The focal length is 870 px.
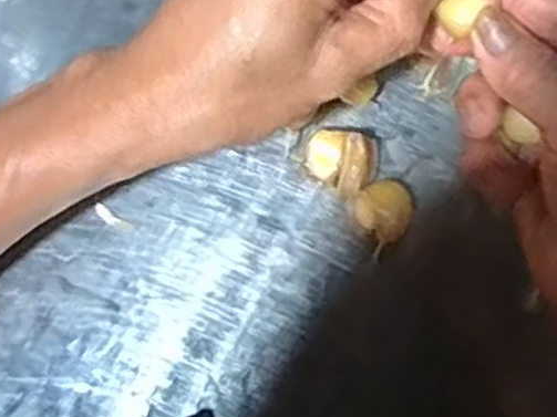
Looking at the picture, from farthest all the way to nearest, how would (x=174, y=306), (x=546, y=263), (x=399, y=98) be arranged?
(x=399, y=98)
(x=174, y=306)
(x=546, y=263)

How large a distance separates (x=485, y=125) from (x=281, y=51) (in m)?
0.09

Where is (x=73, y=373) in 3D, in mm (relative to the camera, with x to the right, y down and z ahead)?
(-90, 72, 375)

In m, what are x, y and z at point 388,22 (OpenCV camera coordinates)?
(0.040, -0.068, 0.322)

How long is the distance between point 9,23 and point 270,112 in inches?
7.65

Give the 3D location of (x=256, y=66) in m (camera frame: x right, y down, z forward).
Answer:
(-0.008, -0.050, 0.304)

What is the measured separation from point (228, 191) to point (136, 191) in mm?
44

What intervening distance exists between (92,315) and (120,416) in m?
0.05

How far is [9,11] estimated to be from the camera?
0.45 meters

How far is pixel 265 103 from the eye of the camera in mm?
317

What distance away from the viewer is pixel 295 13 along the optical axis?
11.75 inches

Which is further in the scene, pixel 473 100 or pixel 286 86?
pixel 473 100

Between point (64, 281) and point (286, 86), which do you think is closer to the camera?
point (286, 86)

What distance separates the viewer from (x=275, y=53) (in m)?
0.30

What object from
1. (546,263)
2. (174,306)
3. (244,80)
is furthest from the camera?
(174,306)

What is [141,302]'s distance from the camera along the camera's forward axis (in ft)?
1.27

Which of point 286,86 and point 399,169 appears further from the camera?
point 399,169

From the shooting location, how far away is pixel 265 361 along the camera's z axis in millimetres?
381

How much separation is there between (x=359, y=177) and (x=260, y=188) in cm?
4.7

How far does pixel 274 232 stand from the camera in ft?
1.31

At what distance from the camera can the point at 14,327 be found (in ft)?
1.25

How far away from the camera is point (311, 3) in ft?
0.98

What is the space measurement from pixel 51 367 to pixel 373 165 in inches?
6.80
